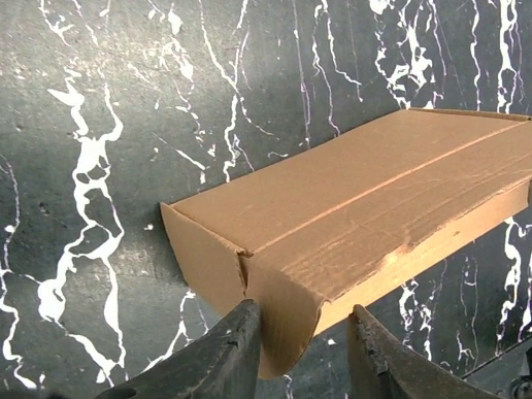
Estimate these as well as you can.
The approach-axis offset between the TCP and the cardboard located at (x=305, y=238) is 1 inch.
